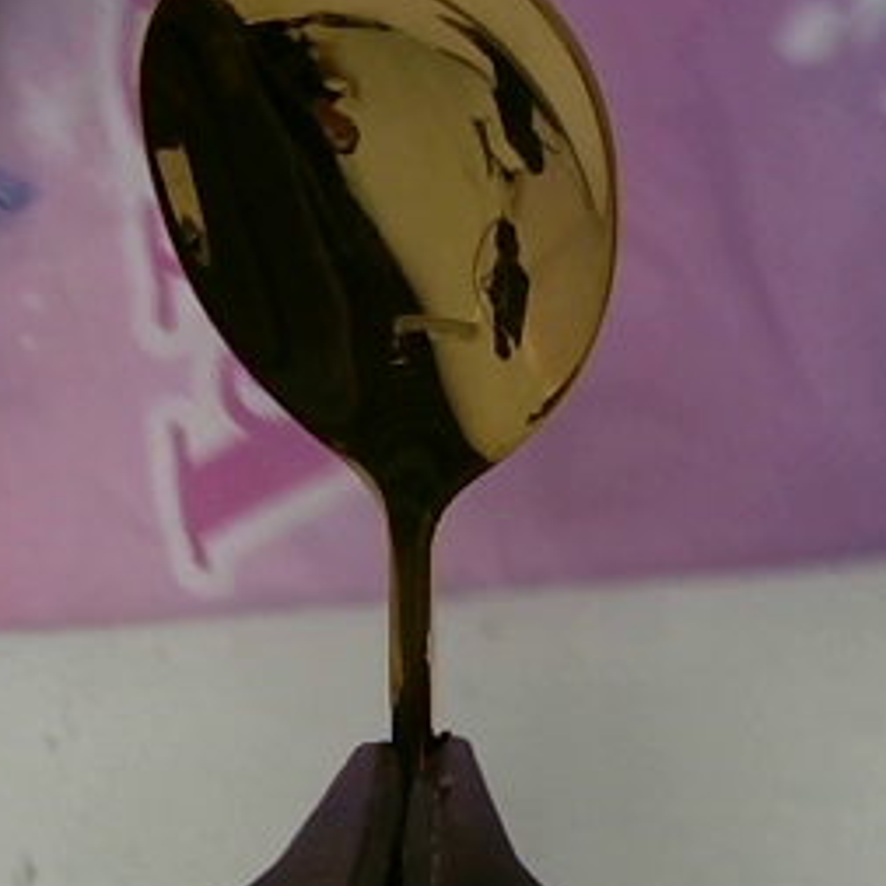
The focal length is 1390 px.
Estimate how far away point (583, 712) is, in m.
0.266
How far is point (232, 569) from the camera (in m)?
0.263
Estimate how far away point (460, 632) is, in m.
0.268
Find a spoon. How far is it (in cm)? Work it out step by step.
Location: (369, 103)
Endpoints: (258, 375), (614, 218)
Apparent size = √((614 - 258)² + (375 - 218)²) = 389 px
Real size ≈ 3.6 cm
Distance = focal length × real size / apparent size = 1390 × 3.6 / 389 = 12.9 cm
